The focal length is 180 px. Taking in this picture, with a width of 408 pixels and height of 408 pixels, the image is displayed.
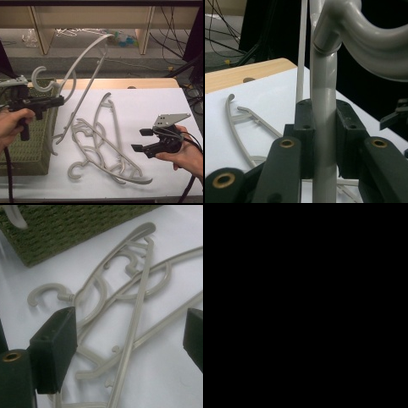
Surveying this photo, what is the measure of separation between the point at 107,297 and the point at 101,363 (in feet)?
0.380

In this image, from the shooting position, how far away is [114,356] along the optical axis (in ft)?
0.756

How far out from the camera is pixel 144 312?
0.281 m

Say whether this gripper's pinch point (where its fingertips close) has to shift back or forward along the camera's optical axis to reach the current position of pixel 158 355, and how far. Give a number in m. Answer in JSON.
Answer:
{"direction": "forward", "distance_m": 0.128}

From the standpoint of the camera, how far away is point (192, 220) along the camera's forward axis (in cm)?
39.3

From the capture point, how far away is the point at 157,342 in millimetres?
250

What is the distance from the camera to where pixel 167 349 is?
242 mm

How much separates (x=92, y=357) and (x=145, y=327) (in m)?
0.086

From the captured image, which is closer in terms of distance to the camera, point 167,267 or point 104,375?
point 104,375

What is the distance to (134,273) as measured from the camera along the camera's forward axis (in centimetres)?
31.8

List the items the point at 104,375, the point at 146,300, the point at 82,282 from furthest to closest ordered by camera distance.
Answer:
1. the point at 82,282
2. the point at 146,300
3. the point at 104,375

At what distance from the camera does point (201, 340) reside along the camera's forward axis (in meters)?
0.083

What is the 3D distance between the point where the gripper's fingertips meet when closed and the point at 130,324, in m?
0.150

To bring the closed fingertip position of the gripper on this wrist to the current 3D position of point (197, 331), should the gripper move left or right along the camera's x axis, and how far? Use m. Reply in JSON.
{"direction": "right", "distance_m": 0.030}

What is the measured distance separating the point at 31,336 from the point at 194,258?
311 millimetres

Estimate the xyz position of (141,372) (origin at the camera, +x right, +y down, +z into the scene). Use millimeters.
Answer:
(51, 85, 231)

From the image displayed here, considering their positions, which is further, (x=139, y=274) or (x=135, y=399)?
(x=139, y=274)

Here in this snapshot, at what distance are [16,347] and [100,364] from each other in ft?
0.451

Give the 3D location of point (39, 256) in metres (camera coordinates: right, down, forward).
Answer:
(-0.125, -0.100, 0.380)

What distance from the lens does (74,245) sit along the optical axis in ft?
1.317

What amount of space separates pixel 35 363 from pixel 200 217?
461 millimetres

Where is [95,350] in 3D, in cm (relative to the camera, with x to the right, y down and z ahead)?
(-0.9, 6.1, 26.0)

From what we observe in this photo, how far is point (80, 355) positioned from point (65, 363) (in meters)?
0.182

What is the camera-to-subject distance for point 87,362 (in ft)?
0.826

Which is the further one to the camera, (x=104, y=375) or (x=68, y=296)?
(x=68, y=296)

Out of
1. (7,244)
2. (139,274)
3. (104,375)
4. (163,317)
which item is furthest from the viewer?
(7,244)

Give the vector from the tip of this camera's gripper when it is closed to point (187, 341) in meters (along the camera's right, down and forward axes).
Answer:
(0.030, 0.013, -0.015)
